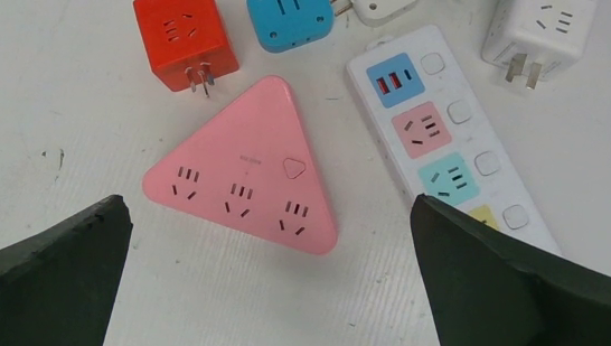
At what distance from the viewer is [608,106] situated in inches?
15.24

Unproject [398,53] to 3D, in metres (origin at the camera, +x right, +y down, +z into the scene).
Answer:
(0.070, -0.091, 0.366)

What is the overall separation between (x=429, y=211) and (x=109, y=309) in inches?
3.60

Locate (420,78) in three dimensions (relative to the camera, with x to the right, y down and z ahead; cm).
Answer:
(8.5, -7.0, 36.1)

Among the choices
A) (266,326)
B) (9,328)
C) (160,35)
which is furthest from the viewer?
(266,326)

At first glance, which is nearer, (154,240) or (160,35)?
(160,35)

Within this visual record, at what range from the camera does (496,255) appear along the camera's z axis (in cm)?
9.7

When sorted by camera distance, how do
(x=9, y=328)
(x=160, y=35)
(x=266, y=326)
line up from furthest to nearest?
(x=266, y=326), (x=160, y=35), (x=9, y=328)

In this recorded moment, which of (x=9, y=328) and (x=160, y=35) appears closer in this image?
(x=9, y=328)

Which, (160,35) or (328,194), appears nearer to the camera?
(160,35)

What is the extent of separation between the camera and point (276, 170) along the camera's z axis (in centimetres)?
34.8

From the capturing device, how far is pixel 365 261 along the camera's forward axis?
0.377 meters

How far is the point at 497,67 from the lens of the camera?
0.392 metres

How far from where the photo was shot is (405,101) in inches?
14.21

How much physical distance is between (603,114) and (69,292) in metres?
0.407

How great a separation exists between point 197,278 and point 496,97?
0.275 meters

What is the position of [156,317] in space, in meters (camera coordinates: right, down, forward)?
(-0.117, 0.112, 0.375)

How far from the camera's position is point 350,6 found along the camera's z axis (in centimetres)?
39.8

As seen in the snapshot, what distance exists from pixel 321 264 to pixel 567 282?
0.300m

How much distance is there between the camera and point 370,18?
38.4 cm

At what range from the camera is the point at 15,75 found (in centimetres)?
40.0

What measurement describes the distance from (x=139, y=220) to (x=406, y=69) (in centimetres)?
24.0

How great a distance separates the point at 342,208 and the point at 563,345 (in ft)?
1.004
